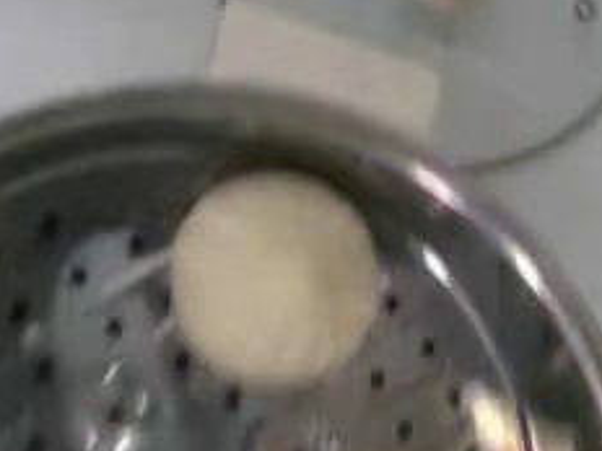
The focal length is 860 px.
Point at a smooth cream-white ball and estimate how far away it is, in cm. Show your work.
Pixel: (273, 250)
Endpoints: (275, 172), (275, 387)
Span in pixels = 387 − 172 = 215 px
Real span ≈ 7.4 cm
Depth = focal length × real span ÷ span in pixels = 860 × 7.4 ÷ 215 = 29.6 cm
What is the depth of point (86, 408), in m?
0.32
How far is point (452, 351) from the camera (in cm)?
32.0
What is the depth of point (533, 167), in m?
0.51
